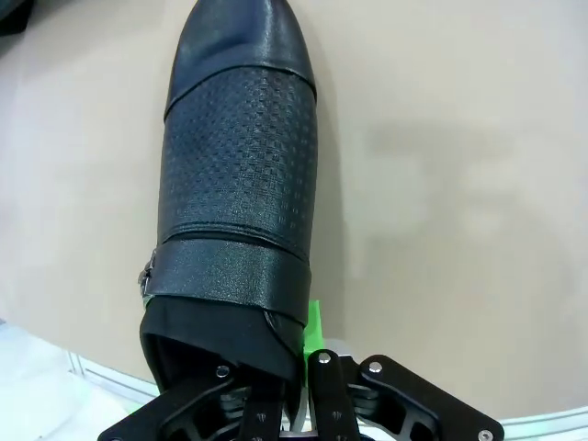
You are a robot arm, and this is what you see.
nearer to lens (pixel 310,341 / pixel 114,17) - Pixel 310,341.
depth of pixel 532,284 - 161 mm.
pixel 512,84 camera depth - 146 mm.
